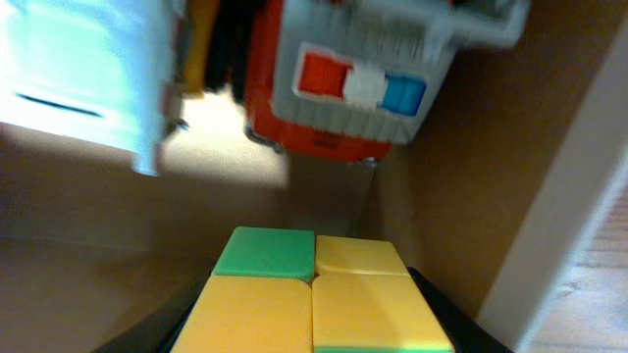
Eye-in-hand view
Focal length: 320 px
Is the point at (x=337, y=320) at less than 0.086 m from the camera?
yes
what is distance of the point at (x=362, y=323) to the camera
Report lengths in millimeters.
Approximately 62 mm.
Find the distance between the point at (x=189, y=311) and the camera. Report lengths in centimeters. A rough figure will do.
Estimated at 7 cm.
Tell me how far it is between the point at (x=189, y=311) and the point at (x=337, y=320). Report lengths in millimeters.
Approximately 32 mm.
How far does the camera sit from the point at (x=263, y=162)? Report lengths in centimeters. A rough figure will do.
It's 15 cm away.
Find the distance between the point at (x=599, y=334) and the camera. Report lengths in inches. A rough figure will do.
Depth: 9 in.
